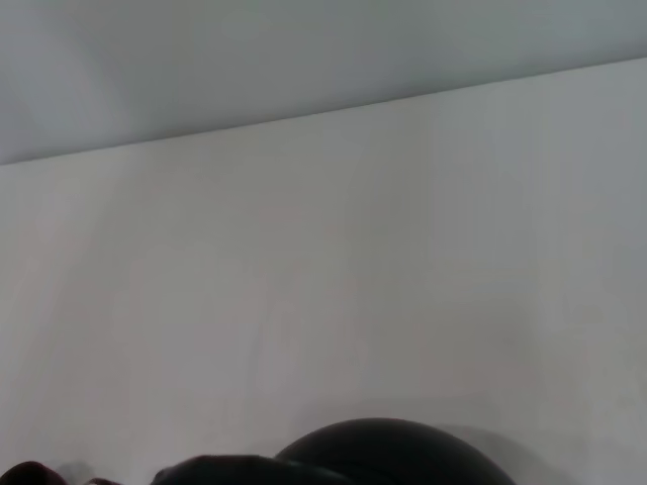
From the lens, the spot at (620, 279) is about 13 in away.
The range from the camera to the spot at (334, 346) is 15 in.
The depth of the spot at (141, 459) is 15 in.
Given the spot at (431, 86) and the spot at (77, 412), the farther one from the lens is the spot at (431, 86).
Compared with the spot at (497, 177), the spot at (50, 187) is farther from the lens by 8 in.
